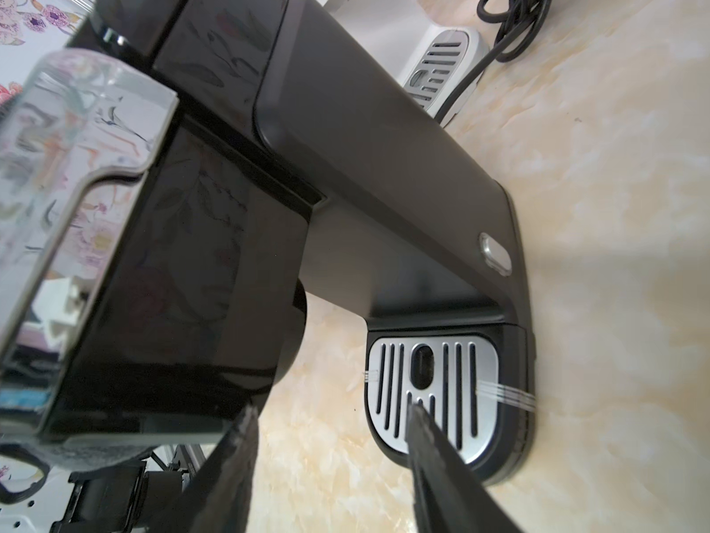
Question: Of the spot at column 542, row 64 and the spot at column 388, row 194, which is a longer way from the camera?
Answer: spot at column 542, row 64

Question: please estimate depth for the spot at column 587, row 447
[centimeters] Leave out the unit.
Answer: 16

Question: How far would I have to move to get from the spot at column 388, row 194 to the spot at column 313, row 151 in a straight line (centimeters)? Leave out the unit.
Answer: 4

